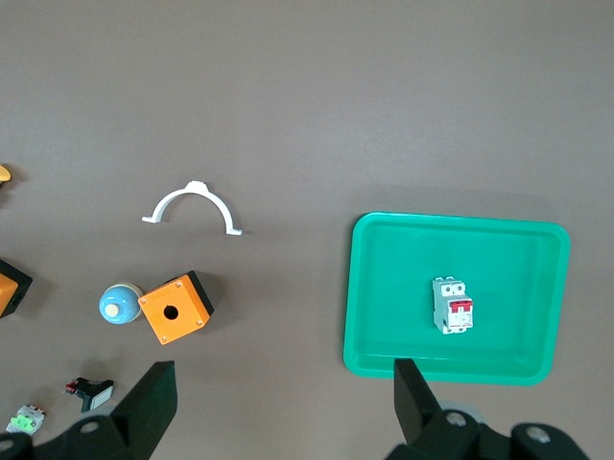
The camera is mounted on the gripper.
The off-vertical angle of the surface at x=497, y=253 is 89 degrees.
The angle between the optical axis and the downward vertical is 8 degrees.
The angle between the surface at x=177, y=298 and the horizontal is 3 degrees.
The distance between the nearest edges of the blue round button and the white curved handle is 10.3 cm.
